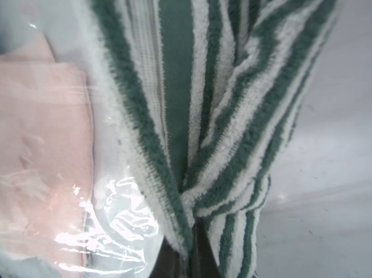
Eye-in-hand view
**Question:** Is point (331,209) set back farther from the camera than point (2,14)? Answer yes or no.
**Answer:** No.

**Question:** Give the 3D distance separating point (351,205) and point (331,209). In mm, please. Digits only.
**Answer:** 13

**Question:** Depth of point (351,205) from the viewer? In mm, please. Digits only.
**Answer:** 125

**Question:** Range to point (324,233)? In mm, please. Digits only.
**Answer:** 135

